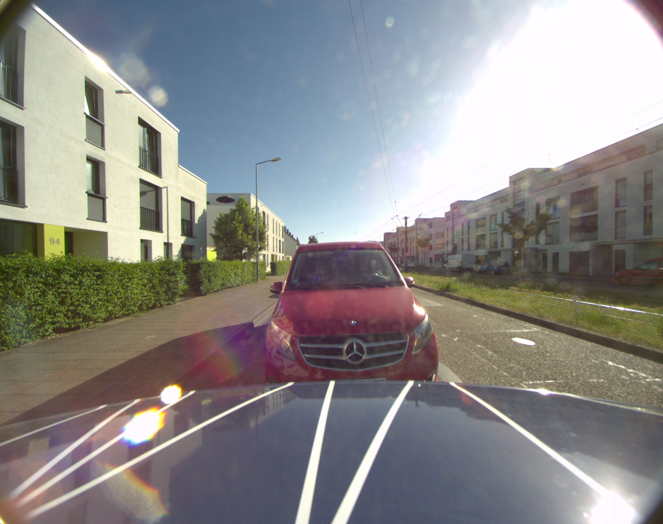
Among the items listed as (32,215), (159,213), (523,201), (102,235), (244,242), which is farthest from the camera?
(523,201)

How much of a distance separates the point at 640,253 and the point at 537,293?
1911 cm

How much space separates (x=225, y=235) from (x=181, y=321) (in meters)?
10.9

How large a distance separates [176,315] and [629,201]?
33.1 meters

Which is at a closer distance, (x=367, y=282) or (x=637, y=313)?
(x=367, y=282)

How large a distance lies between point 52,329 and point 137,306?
203 cm

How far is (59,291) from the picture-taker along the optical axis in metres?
4.46

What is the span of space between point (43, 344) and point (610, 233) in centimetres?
3514

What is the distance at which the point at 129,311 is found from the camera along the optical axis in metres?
6.15

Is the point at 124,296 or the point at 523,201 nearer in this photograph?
the point at 124,296

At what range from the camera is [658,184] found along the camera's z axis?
18.0 m

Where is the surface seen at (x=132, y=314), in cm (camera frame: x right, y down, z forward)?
(-538, 134, 626)

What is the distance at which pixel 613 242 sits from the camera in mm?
18205

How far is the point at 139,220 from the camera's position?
1098 cm

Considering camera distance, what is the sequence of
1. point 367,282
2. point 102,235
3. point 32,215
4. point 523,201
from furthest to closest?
point 523,201 > point 102,235 > point 32,215 > point 367,282

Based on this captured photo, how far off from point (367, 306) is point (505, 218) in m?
39.9

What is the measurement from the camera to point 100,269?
17.4ft

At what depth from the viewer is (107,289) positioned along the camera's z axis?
5.38 meters

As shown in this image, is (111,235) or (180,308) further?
(111,235)

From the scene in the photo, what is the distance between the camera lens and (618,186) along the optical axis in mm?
20546

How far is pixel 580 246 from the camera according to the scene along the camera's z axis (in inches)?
928

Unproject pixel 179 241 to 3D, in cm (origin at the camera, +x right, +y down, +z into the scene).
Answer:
(-900, -136, 1369)

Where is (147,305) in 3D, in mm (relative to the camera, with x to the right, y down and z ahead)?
(-5411, 1180, 6793)
